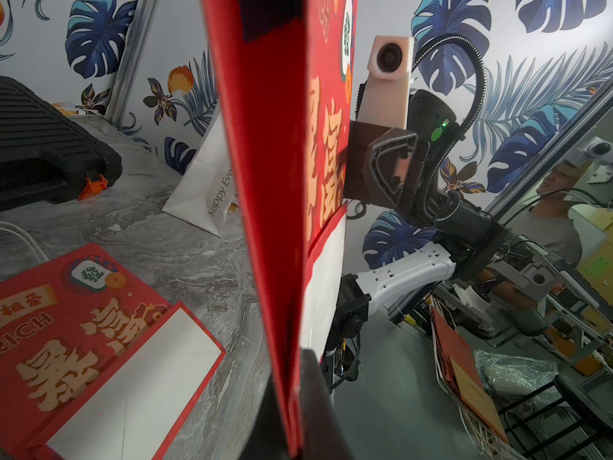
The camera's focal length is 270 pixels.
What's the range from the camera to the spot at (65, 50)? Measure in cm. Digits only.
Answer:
56.6
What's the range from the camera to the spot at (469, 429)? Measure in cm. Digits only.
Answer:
64.3
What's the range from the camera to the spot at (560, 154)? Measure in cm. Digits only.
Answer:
62.7
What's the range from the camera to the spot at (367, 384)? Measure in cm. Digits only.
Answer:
57.3
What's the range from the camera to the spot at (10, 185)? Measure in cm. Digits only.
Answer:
36.9
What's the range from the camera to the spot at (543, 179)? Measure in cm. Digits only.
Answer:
66.6
